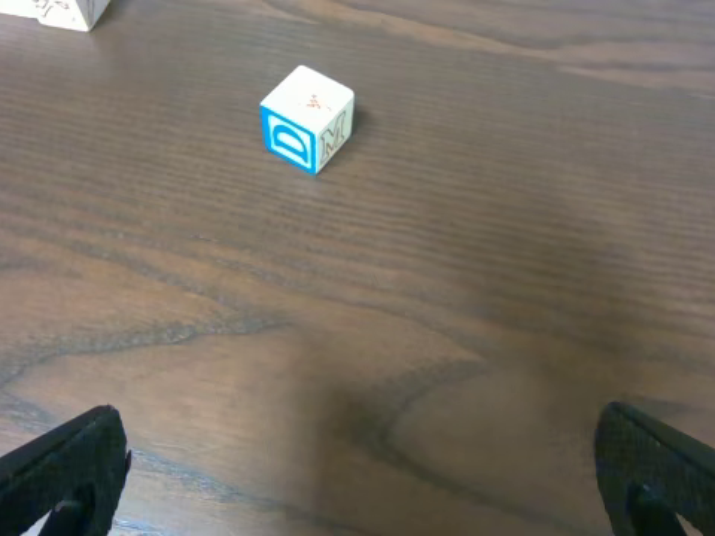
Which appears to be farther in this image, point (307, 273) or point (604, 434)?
point (307, 273)

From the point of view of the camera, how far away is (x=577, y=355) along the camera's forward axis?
0.637 feet

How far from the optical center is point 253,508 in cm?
16.2

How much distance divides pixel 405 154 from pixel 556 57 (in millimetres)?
118

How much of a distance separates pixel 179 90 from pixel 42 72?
0.071m

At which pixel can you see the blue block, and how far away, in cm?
[310, 119], 20.3 cm

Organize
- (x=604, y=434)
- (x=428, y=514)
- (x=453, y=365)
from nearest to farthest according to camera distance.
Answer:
(x=604, y=434) → (x=428, y=514) → (x=453, y=365)

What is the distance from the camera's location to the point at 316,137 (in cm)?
20.2

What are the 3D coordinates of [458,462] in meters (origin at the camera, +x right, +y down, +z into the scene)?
(0.036, 0.069, 0.173)

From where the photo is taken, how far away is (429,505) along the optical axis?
16.6 centimetres

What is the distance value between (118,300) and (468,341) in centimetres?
14.1

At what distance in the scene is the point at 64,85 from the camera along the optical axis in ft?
0.786

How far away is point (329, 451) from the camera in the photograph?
172mm

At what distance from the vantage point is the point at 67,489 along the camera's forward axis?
77 mm

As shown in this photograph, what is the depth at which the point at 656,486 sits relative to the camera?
0.077 meters

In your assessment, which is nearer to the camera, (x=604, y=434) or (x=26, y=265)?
(x=604, y=434)

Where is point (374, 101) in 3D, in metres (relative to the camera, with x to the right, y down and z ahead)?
(0.009, -0.086, 0.249)

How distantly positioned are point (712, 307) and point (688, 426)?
0.186ft
